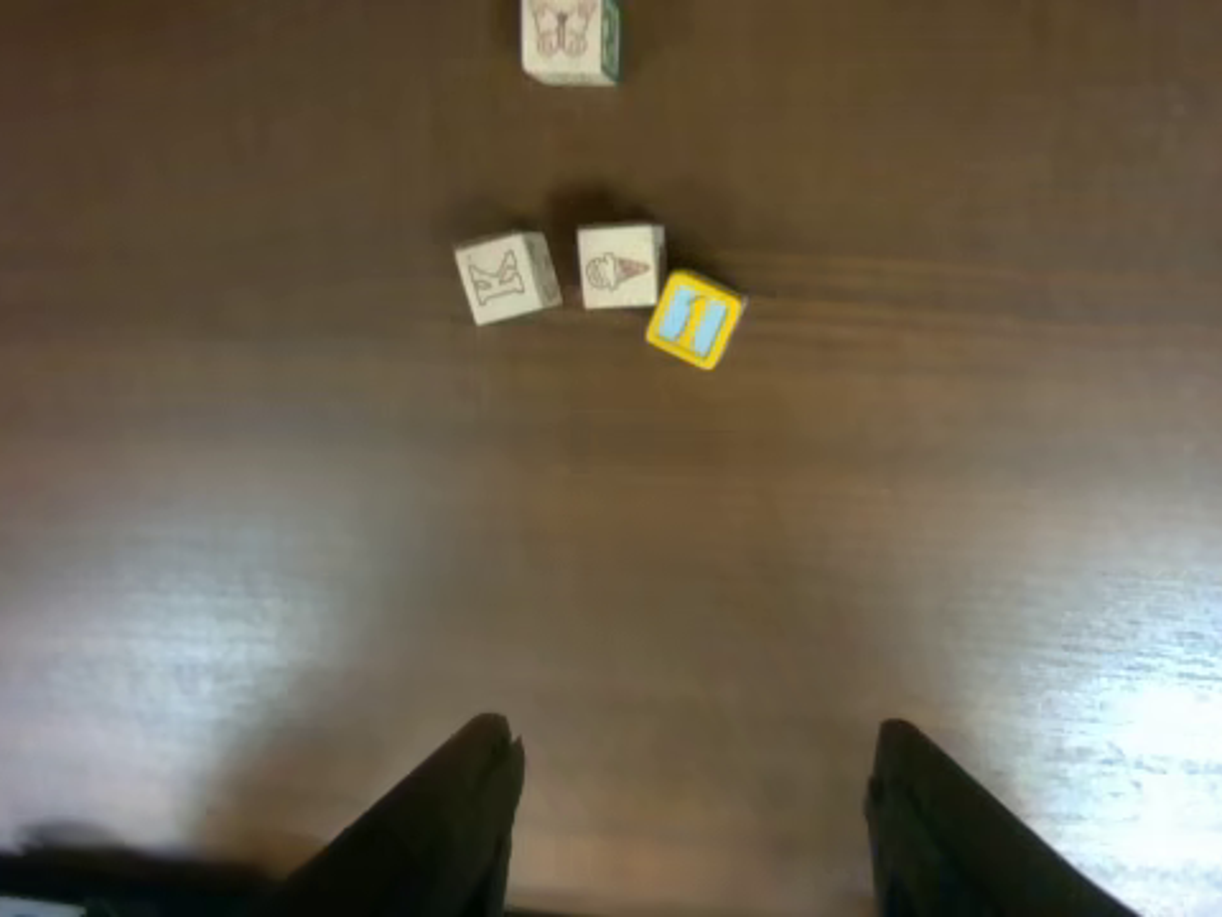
Question: Suppose the yellow block at column 698, row 314 is to be moved into the pale block at column 505, row 266's column of the photo. Is the needed shift toward the right?
Answer: No.

Question: A cursor meant for the yellow block at column 698, row 314 was placed on the pale block at column 505, row 266 by mistake. Which direction, as seen in this photo, corrects it: left or right?
Answer: Right.

